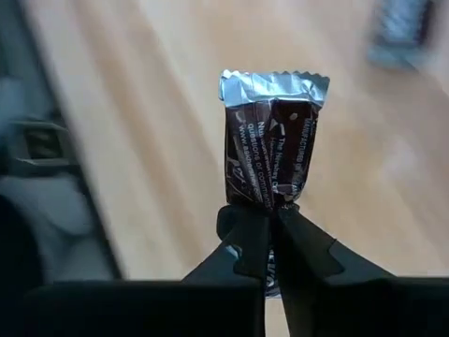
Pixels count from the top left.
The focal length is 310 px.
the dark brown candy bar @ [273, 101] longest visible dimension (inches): 1.6
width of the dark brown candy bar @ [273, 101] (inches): 1.0
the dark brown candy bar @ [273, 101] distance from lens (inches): 3.4
